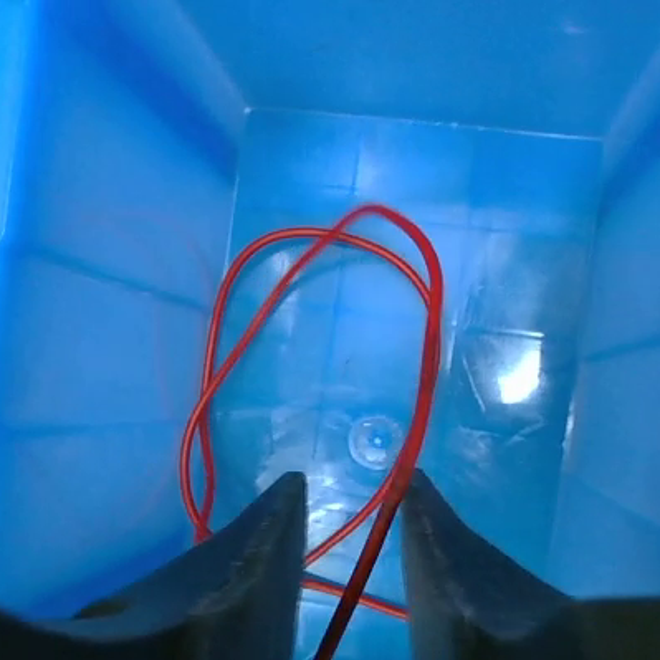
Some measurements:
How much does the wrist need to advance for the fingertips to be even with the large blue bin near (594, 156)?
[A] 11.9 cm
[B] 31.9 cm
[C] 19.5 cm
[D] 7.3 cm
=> [A]
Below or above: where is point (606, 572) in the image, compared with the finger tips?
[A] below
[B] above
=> [A]
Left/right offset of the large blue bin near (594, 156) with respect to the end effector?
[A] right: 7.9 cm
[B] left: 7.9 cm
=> [A]
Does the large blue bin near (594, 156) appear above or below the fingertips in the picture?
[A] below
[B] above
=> [B]
